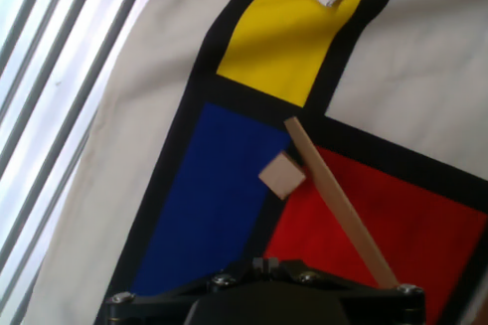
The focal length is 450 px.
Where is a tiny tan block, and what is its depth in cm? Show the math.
Position in the image: (283, 175)
Edges: (269, 162), (295, 188)
Apparent size = √((295 - 269)² + (188 - 162)²) = 37 px
Physical size ≈ 3.1 cm
Distance = focal length × physical size / apparent size = 450 × 3.1 / 37 = 37.7 cm
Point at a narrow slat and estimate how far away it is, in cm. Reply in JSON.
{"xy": [339, 201], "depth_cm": 33.5}
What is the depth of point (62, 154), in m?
0.412
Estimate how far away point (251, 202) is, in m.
0.404
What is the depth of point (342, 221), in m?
0.356
